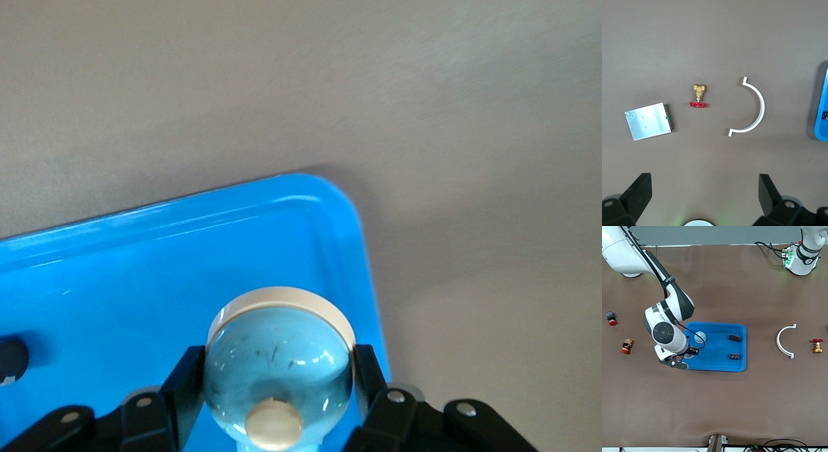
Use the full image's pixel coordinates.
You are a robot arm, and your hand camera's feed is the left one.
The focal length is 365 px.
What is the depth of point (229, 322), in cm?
13.9
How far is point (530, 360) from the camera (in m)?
0.259
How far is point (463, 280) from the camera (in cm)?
24.6
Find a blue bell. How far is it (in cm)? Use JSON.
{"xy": [280, 361], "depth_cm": 12.6}
